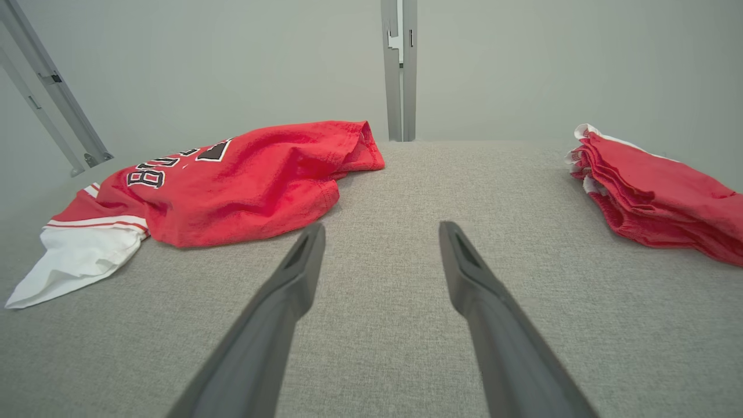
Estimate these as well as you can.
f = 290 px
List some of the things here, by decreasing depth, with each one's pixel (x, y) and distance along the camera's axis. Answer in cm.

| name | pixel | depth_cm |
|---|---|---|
| folded red cloth | [264, 183] | 31.0 |
| folded red cloth | [648, 199] | 23.4 |

